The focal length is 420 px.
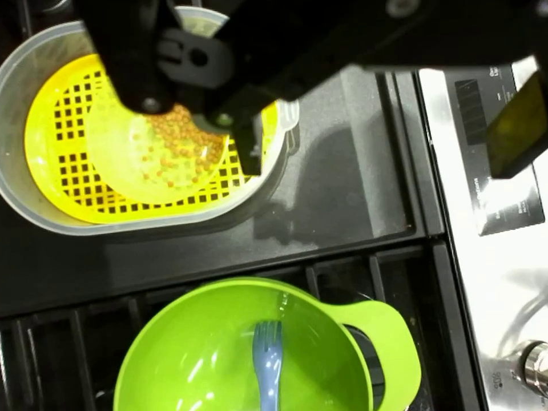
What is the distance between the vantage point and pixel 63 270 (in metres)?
0.355

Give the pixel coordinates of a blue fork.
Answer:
(268, 365)

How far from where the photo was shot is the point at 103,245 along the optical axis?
0.356 meters

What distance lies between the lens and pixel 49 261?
1.164 feet

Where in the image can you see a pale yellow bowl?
(113, 154)

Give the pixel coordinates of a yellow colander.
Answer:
[42, 172]

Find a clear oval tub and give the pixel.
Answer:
(8, 120)

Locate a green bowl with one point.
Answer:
(193, 354)

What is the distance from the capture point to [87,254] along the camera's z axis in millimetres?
355
